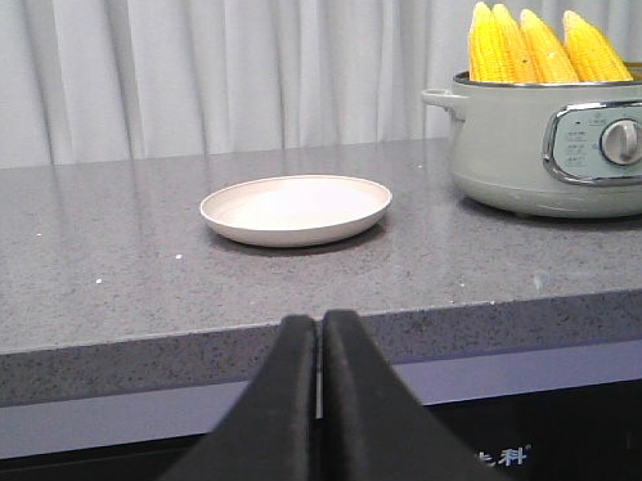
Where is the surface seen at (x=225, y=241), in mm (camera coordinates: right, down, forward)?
(-92, 1, 626)

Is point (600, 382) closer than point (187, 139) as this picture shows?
Yes

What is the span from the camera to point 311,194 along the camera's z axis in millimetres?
723

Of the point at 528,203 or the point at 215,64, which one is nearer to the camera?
the point at 528,203

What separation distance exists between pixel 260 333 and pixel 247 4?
67.7 centimetres

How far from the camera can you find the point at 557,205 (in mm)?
594

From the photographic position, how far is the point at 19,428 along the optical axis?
0.464m

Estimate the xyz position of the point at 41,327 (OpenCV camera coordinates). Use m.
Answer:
(-0.202, 0.063, 0.473)

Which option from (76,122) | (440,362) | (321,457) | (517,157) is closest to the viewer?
(321,457)

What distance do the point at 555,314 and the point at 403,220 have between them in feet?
0.697

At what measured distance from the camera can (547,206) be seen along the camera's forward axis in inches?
23.61

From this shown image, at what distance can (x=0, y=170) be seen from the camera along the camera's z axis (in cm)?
101.3

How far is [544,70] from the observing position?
715mm

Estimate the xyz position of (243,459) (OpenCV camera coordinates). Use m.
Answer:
(-0.009, 0.024, 0.074)

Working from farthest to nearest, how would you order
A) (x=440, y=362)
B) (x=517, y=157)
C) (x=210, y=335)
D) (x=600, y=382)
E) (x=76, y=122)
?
(x=76, y=122)
(x=517, y=157)
(x=600, y=382)
(x=440, y=362)
(x=210, y=335)

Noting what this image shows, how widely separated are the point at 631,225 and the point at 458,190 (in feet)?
0.648

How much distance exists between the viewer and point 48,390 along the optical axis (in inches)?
17.81

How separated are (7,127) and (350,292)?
0.752 metres

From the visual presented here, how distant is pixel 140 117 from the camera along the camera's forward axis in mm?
1021

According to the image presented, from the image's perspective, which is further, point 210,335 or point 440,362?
point 440,362

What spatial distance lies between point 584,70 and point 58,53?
0.757 m

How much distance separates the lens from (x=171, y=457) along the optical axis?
19.35 inches

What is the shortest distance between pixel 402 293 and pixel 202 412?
6.72 inches
